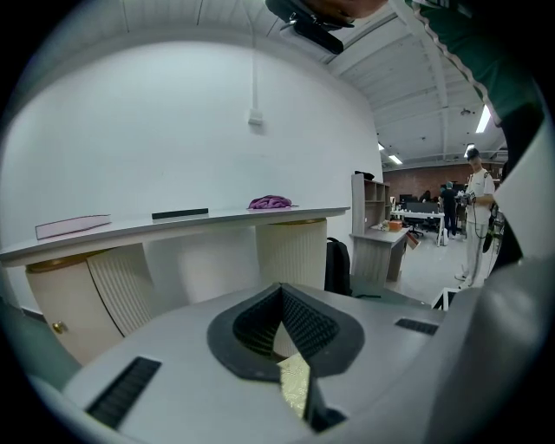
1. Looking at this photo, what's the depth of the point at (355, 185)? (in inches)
Approximately 44.2 in
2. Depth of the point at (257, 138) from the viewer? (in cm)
Approximately 71.5 cm
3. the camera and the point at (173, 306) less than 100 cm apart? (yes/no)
Yes
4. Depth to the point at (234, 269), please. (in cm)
Approximately 73.0 cm
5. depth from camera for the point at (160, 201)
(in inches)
Approximately 20.5 in
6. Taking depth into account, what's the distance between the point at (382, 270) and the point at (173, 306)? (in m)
Approximately 1.653 m
